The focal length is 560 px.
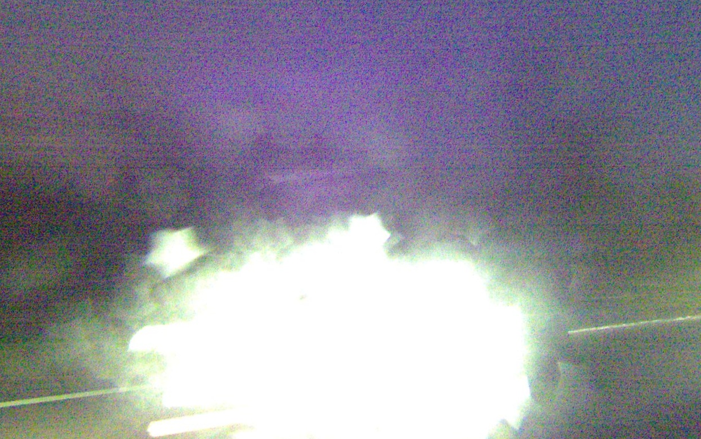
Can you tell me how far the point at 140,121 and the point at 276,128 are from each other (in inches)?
97.2

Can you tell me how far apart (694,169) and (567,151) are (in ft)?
20.5

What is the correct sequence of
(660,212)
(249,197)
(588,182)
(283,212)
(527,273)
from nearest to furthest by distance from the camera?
(527,273) → (283,212) → (249,197) → (588,182) → (660,212)

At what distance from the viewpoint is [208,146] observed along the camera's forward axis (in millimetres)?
8994

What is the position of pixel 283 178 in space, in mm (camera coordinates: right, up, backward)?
(-1212, 709, -10064)

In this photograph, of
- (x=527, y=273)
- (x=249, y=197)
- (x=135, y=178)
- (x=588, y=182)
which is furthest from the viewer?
(x=588, y=182)

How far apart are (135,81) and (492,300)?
314 inches

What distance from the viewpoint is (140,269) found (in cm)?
885

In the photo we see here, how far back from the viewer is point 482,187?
489 inches

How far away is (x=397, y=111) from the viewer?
1149 centimetres

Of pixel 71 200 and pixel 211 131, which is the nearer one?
pixel 71 200

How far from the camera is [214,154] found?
9225 millimetres

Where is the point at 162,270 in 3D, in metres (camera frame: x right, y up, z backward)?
(-3.20, -0.82, -9.43)

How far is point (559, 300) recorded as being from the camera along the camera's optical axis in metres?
4.44

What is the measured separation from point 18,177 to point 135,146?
172 centimetres

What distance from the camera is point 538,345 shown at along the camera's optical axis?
4215 millimetres

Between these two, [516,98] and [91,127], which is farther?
[516,98]

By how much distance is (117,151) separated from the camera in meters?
8.76

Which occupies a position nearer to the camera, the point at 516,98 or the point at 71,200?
the point at 71,200

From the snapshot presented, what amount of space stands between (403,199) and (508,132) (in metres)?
4.65

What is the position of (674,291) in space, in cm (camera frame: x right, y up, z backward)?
(309, -66, -541)

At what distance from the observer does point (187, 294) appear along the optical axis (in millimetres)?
9237

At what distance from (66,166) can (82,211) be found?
942 millimetres
